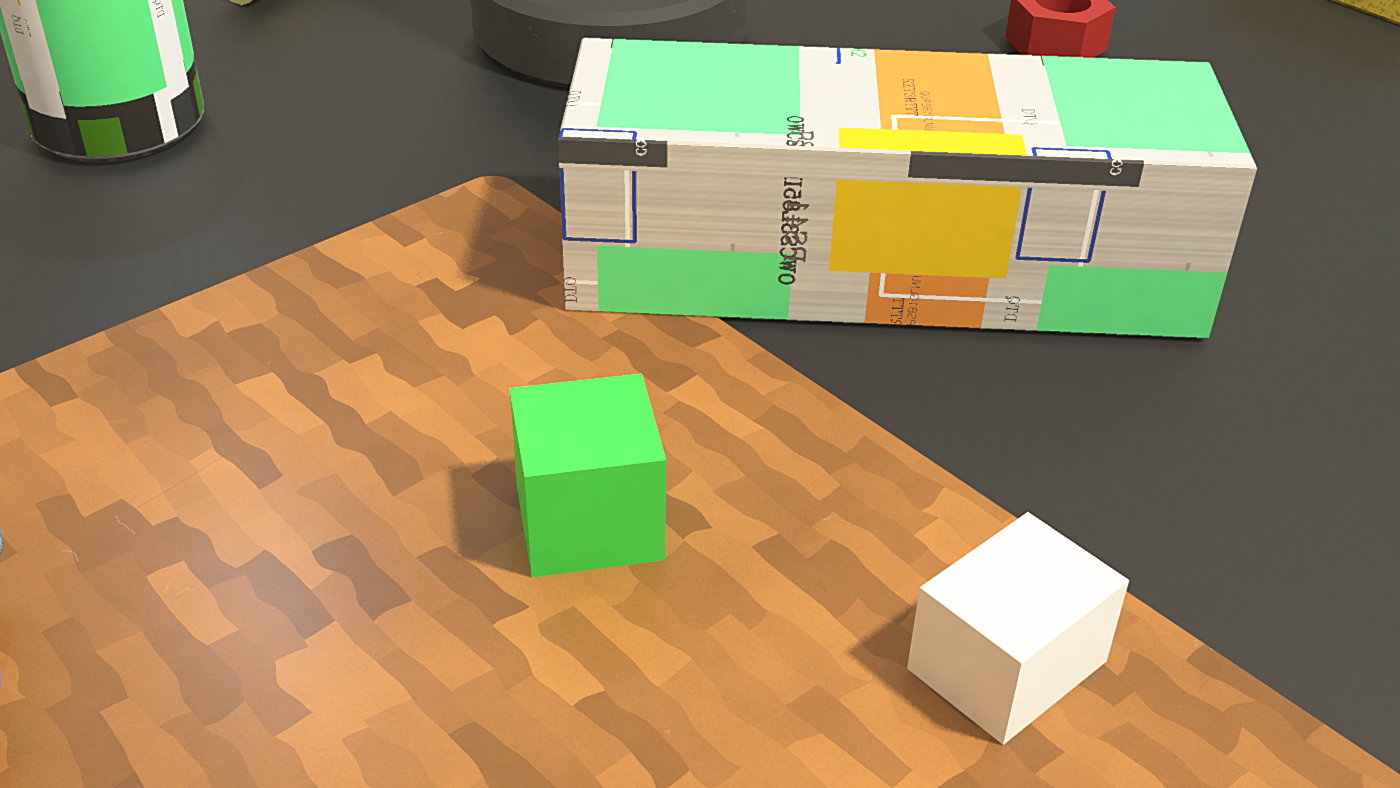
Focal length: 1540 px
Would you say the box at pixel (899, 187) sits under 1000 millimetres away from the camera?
Yes

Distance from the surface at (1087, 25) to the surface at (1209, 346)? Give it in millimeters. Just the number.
200

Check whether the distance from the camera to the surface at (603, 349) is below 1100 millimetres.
Yes

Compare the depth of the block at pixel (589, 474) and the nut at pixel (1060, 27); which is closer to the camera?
block

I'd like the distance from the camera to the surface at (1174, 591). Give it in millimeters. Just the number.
423

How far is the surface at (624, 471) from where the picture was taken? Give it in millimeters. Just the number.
402

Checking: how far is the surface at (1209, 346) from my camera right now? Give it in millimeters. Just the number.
510

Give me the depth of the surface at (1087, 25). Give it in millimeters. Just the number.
653

